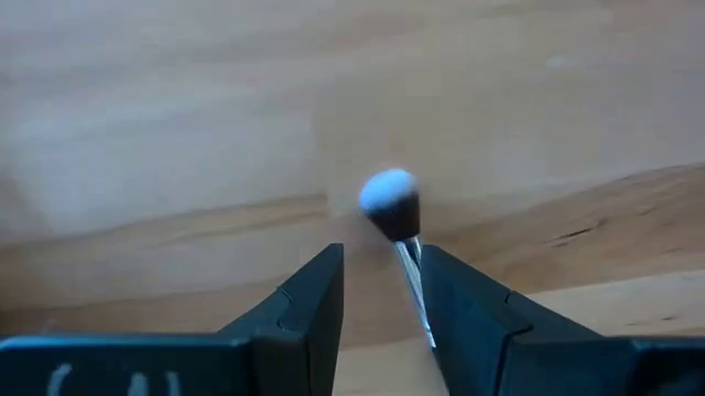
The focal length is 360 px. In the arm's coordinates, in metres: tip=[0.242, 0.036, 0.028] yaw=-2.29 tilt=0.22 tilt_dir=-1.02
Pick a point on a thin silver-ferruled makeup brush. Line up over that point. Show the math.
Thin silver-ferruled makeup brush: at (388, 199)
Where the gripper would land: (375, 238)
Offset right in the picture ≈ 0.005 m
Offset up in the picture ≈ 0.016 m
Picture right, in the arm's axes = (cos(yaw), sin(yaw)) = (cos(-2.29), sin(-2.29)) = (-0.659, -0.752)
Picture up, in the arm's axes = (-sin(yaw), cos(yaw)) = (0.752, -0.659)
Move = offset right × picture right + offset up × picture up = 0.005 × (-0.659, -0.752) + 0.016 × (0.752, -0.659) = (0.009, -0.014) m
New position = tip + move = (0.242, 0.036) + (0.009, -0.014) = (0.251, 0.022) m
Distance to move = √(0.009² + (-0.014)²) = 0.017 m
Lined up before moving (within 0.02 m)? 0.017 < 0.02, so yes
